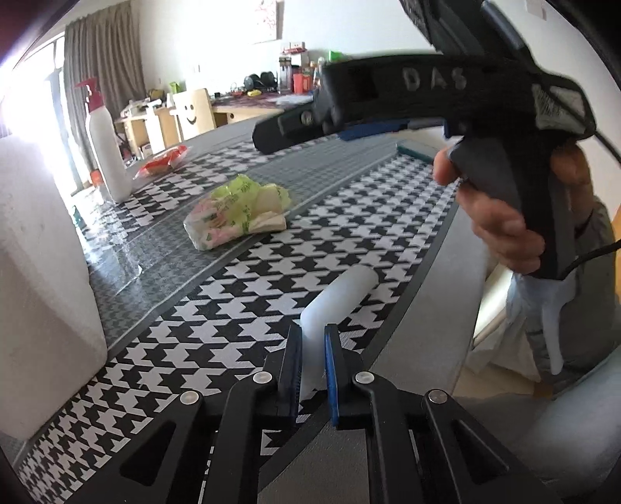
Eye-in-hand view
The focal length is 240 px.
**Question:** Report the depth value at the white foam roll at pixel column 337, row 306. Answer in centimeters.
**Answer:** 13 centimeters.

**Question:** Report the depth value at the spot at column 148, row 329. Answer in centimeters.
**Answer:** 12 centimeters.

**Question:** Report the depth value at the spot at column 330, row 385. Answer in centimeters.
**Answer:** 8 centimeters.

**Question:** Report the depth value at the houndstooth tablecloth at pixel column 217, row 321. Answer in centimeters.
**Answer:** 13 centimeters.

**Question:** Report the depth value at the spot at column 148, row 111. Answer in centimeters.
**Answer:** 114 centimeters.

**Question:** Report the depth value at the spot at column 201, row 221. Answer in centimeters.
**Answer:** 17 centimeters.

